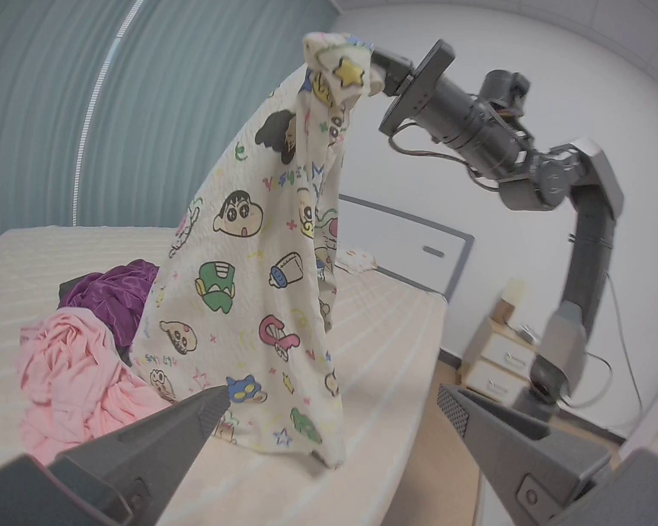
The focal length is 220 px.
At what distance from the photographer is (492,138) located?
0.575ft

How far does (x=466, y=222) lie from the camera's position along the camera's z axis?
1.292 meters

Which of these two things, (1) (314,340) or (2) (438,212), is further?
(2) (438,212)

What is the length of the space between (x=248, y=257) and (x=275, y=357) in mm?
98

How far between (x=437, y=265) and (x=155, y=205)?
1.920 metres

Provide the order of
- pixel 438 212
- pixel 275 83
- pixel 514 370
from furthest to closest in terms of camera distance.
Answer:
pixel 275 83 → pixel 438 212 → pixel 514 370

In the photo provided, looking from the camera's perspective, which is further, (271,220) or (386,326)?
(386,326)

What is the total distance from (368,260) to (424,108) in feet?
4.345

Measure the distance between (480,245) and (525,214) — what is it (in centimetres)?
36.7

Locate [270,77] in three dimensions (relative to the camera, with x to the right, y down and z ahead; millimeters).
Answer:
(-481, -1551, 1514)

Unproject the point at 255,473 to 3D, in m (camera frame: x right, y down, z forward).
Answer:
(-0.092, 0.258, 0.196)

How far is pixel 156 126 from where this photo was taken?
1051 mm

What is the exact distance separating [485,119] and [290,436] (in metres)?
0.406

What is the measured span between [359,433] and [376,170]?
5.436ft

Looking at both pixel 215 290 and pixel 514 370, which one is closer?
pixel 215 290

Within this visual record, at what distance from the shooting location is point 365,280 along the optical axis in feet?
4.019

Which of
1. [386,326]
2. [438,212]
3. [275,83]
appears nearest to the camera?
[386,326]

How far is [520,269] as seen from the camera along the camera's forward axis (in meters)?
1.113

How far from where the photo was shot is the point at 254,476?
0.192 meters

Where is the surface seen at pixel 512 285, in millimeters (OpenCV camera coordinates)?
(1091, 118, 1081)

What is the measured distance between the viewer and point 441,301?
1.308 metres

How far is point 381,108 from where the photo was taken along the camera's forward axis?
1.547 meters

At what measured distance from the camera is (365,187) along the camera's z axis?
5.420 feet
